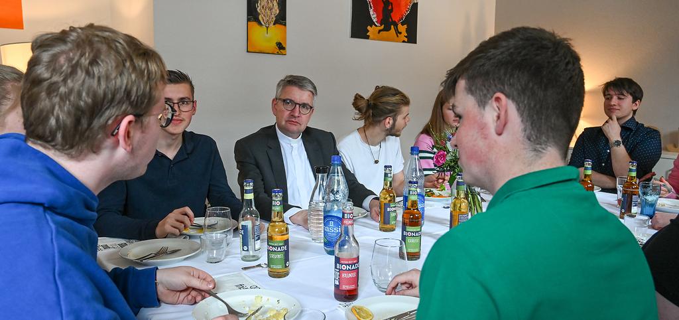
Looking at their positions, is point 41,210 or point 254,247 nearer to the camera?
point 41,210

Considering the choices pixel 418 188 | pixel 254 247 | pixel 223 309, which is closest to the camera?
pixel 223 309

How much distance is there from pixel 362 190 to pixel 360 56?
2510 millimetres

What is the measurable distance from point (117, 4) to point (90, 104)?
4013 mm

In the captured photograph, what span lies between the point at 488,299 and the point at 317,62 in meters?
3.86

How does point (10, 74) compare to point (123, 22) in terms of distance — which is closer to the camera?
point (10, 74)

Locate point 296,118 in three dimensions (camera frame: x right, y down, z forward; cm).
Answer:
(-24, -24, 272)

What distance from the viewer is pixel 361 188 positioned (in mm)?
2479

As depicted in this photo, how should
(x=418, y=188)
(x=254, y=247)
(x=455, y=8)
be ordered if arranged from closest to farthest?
(x=254, y=247) → (x=418, y=188) → (x=455, y=8)

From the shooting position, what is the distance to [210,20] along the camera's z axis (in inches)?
146

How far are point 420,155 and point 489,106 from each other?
8.10 ft

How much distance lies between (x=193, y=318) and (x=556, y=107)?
96cm

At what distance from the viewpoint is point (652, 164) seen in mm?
3619

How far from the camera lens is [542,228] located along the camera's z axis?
0.76 m

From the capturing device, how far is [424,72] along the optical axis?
17.0ft

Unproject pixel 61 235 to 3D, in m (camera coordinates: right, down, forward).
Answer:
(-0.49, 0.13, 0.84)

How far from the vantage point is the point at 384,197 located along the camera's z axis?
1.95m

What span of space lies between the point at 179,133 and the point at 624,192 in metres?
2.20

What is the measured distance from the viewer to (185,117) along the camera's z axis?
7.72 ft

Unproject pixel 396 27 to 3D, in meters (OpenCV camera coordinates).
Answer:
(0.58, -1.35, 4.86)

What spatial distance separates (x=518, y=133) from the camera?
3.04ft

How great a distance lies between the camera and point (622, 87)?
143 inches

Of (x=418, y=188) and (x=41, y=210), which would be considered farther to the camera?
(x=418, y=188)
